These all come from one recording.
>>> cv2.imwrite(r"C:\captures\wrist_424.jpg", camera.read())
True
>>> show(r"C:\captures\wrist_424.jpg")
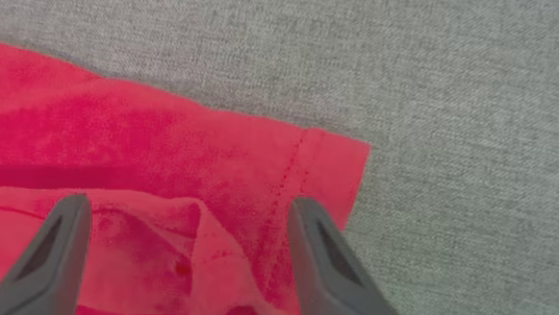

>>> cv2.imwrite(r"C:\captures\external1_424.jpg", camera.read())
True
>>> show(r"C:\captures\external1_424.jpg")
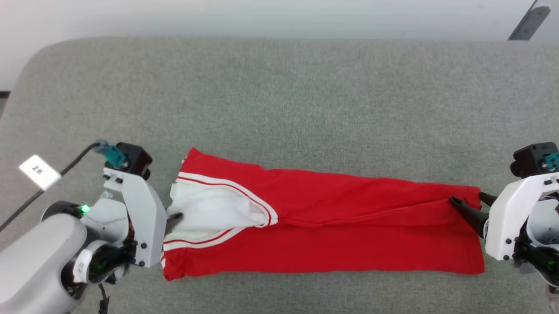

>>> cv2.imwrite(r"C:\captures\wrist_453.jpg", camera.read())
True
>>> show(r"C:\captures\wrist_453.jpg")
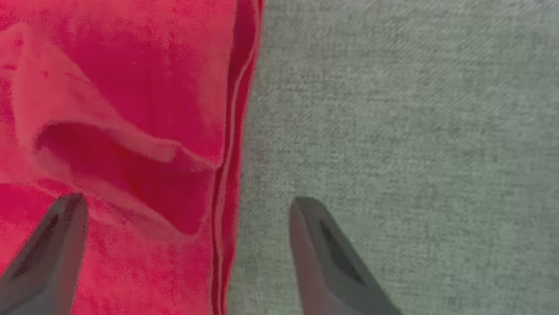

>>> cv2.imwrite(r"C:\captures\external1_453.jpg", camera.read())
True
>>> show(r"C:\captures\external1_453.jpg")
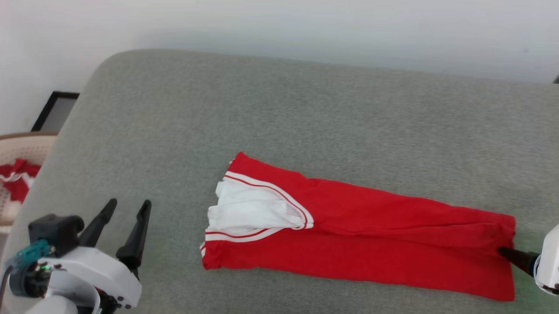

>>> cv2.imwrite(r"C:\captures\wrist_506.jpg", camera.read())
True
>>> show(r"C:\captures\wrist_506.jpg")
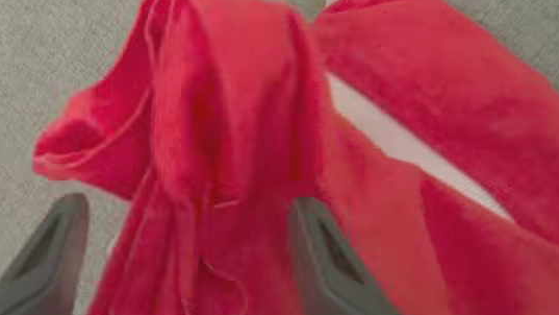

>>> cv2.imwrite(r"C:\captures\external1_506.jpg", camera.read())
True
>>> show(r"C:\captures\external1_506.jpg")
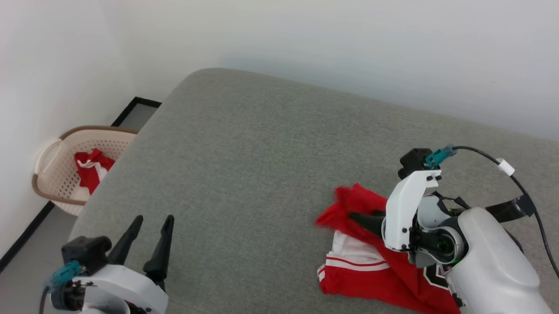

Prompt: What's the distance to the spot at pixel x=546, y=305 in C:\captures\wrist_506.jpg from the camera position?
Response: It's 13.5 cm away.

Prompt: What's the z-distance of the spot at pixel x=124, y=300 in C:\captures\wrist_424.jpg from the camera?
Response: That's 14.0 cm.

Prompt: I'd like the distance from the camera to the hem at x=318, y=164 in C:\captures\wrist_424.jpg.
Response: Around 14.3 cm.

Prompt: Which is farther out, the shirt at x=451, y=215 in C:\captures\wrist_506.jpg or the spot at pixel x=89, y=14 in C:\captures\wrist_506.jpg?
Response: Looks like the spot at pixel x=89, y=14 in C:\captures\wrist_506.jpg.

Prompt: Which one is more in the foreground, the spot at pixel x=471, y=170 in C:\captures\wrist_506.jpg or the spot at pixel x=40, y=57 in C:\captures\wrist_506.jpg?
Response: the spot at pixel x=471, y=170 in C:\captures\wrist_506.jpg

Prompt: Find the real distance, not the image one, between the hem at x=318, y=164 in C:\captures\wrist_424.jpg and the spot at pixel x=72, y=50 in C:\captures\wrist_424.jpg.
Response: I get 8.5 cm.

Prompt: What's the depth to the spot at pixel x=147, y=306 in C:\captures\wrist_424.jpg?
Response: Roughly 14.0 cm from the viewpoint.

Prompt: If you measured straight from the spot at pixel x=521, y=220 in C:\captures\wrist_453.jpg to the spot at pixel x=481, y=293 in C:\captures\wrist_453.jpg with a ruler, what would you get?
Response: It's about 1.9 cm.

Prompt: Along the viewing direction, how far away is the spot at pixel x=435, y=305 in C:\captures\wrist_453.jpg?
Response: Estimated at 13.0 cm.

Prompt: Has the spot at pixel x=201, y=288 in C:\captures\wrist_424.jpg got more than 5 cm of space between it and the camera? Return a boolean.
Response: true

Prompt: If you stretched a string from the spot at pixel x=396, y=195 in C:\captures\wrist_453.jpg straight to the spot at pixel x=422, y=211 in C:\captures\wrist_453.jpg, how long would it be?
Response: Estimated: 0.7 cm.

